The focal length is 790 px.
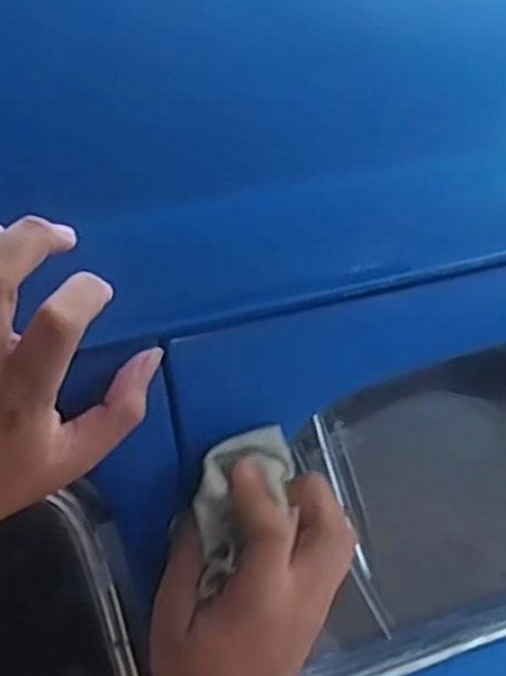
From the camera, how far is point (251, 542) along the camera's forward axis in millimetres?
385

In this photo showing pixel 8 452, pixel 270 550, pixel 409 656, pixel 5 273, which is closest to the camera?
pixel 5 273

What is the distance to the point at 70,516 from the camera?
425 millimetres

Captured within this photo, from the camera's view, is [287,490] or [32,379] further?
[287,490]

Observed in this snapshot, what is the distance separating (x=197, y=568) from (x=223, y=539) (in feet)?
0.065

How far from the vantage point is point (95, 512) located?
0.431m

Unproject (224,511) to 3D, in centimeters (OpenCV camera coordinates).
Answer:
(-1.5, 8.7, 39.5)

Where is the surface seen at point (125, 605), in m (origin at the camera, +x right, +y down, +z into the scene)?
(-0.076, 0.160, 0.467)

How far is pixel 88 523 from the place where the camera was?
0.432m

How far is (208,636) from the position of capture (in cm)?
38.5

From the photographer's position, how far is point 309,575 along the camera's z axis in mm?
392

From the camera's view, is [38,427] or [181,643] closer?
[38,427]

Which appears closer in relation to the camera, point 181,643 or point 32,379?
point 32,379

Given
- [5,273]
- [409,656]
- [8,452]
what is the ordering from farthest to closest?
1. [409,656]
2. [8,452]
3. [5,273]

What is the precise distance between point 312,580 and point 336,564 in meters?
0.019

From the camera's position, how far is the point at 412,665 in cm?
64.8

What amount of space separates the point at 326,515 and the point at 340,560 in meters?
0.028

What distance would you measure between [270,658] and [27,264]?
235 mm

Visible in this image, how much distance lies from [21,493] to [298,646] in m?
0.166

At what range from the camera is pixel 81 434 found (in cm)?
36.3

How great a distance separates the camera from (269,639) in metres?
0.395

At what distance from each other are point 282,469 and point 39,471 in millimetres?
131

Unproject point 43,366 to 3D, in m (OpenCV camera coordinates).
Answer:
(-0.085, 0.012, 0.315)
